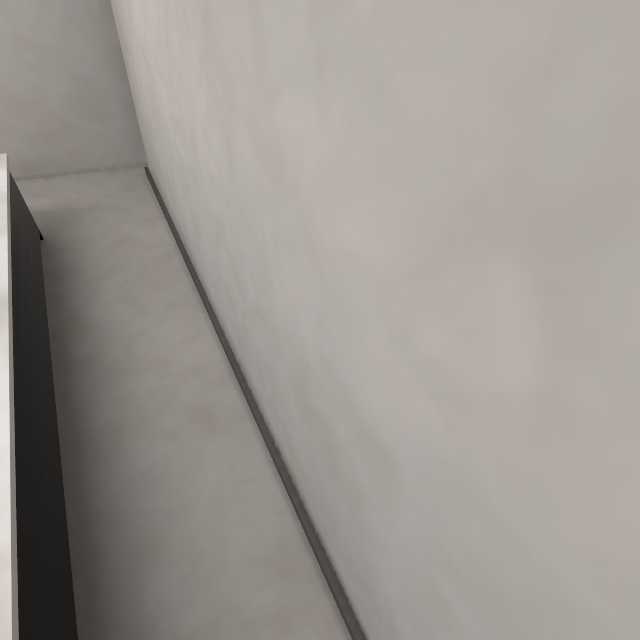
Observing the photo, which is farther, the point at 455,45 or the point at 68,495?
the point at 68,495

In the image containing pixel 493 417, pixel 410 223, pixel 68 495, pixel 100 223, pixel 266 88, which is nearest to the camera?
pixel 493 417

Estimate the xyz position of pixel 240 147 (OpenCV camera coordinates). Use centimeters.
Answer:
(-29.8, -64.7, 147.4)

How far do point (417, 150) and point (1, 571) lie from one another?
182.6 cm

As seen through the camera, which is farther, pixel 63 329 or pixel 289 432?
pixel 63 329

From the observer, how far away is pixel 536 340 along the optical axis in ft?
1.833

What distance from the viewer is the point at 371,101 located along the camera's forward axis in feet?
2.398

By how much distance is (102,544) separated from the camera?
2.089 metres

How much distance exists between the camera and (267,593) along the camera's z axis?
2013 mm

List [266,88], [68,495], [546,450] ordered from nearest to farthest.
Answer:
[546,450]
[266,88]
[68,495]

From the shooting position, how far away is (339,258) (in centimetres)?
102.0

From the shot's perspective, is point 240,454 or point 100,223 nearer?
point 240,454

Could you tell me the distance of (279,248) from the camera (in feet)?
4.614

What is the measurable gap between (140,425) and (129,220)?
2.399 metres

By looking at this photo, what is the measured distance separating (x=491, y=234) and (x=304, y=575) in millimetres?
2137

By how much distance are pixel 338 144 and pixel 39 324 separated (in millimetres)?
2738

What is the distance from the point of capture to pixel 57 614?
1644mm

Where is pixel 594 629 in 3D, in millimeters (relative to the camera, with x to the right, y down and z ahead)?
(429, 484, 614)

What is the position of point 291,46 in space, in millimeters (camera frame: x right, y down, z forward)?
(-68, -649, 933)

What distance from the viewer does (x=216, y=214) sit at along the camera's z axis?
2.155m

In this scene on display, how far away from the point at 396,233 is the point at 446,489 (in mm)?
575

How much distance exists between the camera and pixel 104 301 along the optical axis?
3.256m

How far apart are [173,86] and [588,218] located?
7.894 ft
